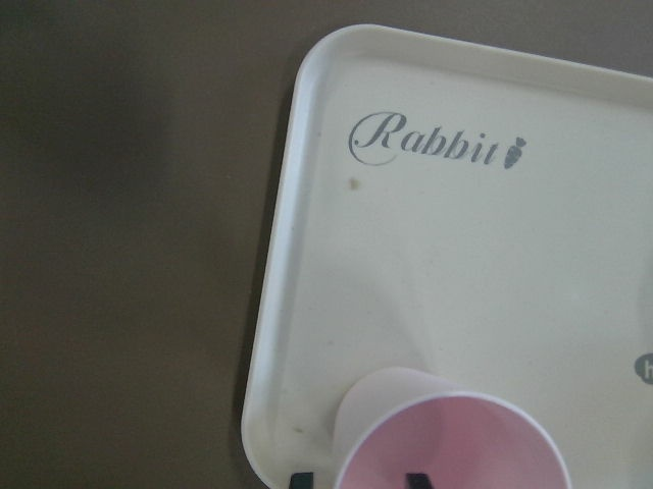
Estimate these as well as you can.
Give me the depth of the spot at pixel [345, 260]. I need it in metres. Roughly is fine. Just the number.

0.23

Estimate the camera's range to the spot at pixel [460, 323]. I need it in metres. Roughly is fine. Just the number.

0.23

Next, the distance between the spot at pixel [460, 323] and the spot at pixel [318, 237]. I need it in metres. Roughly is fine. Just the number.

0.08

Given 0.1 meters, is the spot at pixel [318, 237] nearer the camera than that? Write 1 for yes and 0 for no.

0

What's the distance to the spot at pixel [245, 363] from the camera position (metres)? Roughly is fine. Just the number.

0.23

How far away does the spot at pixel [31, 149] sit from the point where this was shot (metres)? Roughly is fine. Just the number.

0.22

